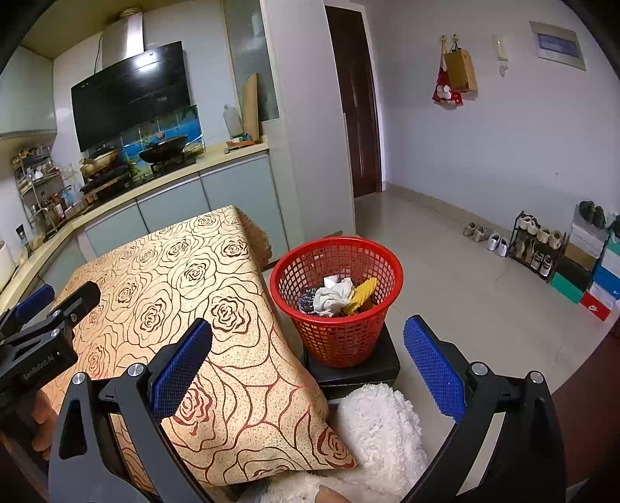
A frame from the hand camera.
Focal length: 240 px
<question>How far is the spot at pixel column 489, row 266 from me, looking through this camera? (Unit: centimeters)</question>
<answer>120.4</answer>
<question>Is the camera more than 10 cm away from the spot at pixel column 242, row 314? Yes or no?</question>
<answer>Yes.</answer>
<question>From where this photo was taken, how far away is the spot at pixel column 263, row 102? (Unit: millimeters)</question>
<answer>1027</answer>
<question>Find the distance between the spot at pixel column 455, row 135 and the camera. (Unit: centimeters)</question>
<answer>144.5</answer>
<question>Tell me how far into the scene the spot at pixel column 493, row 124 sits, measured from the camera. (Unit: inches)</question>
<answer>43.3</answer>
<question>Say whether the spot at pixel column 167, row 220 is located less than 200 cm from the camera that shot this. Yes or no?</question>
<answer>Yes.</answer>
